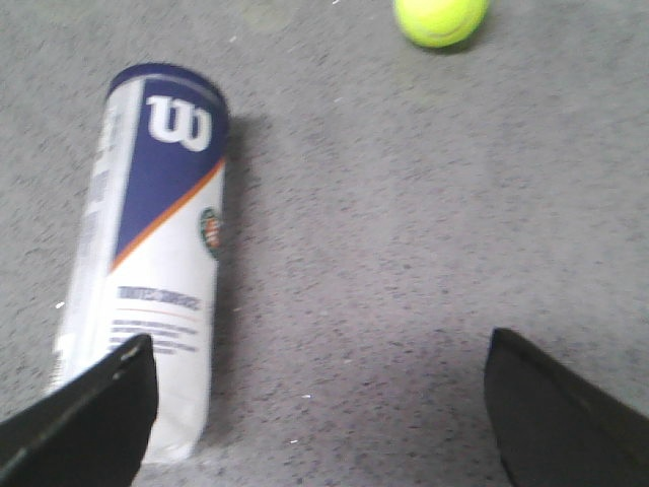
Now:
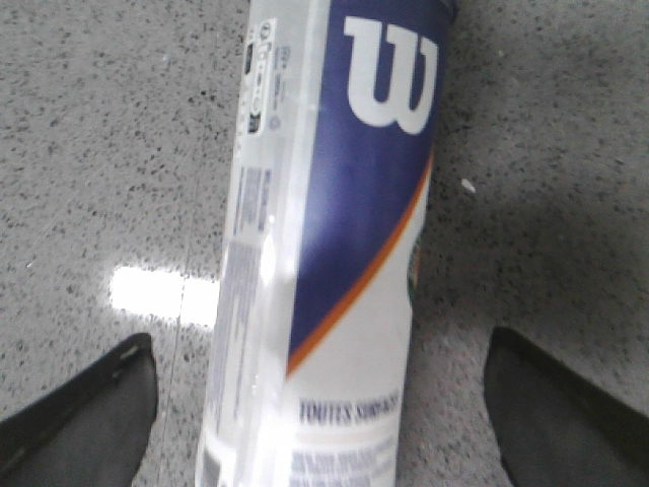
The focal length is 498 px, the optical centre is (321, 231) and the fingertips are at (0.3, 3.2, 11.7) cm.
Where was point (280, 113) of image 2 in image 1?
[114, 142]
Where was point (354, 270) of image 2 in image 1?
[155, 212]
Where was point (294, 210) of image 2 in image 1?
[118, 184]
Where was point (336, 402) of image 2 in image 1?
[144, 287]
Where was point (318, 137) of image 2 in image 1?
[134, 148]
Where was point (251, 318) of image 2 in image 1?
[89, 245]
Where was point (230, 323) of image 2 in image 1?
[78, 259]
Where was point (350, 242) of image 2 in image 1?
[153, 198]
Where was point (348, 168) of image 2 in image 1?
[150, 162]
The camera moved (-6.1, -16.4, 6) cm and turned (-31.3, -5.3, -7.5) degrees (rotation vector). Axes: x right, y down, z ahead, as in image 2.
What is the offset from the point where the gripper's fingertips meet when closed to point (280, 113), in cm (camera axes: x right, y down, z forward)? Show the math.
Match in image 1: (114, 142)
Lens distortion: small
Corrected for the turn = (114, 142) rotated by (31.3, 5.3, 7.5) degrees = (148, -232)
Parallax in y = -232 - 113 = -345 px
Pixels from centre = -232 - 231 = -463 px
Depth = (focal length * move down - pixels from centre * move ahead) / parallax = (498 * (-16.4) - (-463) * 6) / (-345) = (-8167.2 - (-2778)) / (-345) = -5389.2 / (-345) = 15.6 cm
Right of the camera = (x - centre x) * depth / focal length = (280 - 321) * 15.6 / 498 = -1.3 cm
Down from the camera = (y - centre y) * depth / focal length = (113 - 231) * 15.6 / 498 = -3.7 cm
Offset = (right, down, depth) - fingertips = (-1.3, -3.7, 15.6) - (0.3, 3.2, 11.7) = (-1.6, -6.9, 3.9) cm
Would closing now pinch that exact spot? no
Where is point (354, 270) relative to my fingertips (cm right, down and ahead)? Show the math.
Match in image 1: (155, 212)
Lens distortion: small
Corrected for the turn = (155, 212) rotated by (31.3, 5.3, 7.5) degrees = (202, -117)
Parallax in y = -117 - 270 = -387 px
Pixels from centre = -117 - 231 = -348 px
Depth = (focal length * move down - pixels from centre * move ahead) / parallax = (498 * (-16.4) - (-348) * 6) / (-387) = (-8167.2 - (-2088)) / (-387) = -6079.2 / (-387) = 15.7 cm
Right of the camera = (x - centre x) * depth / focal length = (354 - 321) * 15.7 / 498 = 1.0 cm
Down from the camera = (y - centre y) * depth / focal length = (270 - 231) * 15.7 / 498 = 1.2 cm
Offset = (right, down, depth) - fingertips = (1.0, 1.2, 15.7) - (0.3, 3.2, 11.7) = (0.7, -2.0, 4.0) cm
Would closing now pinch that exact spot? no
